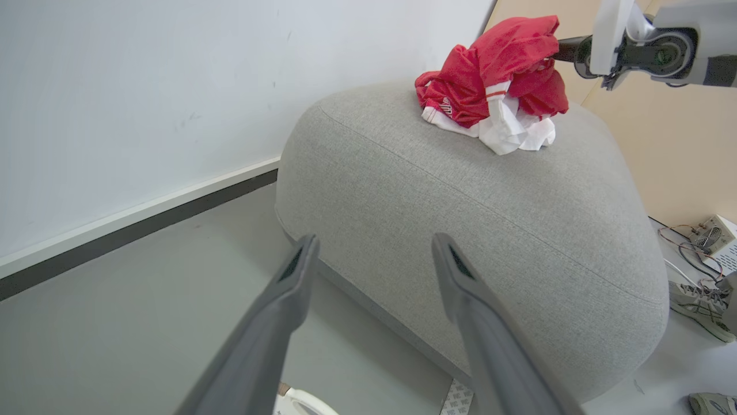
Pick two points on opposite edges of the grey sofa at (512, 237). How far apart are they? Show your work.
Physical size: about 54.4 cm
Edges: (276, 182), (666, 274)
Size in the image = sqrt((666 - 276)^2 + (274 - 182)^2) = 401 px
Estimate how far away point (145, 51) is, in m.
0.383
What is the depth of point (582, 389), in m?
0.314
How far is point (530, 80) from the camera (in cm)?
32.1
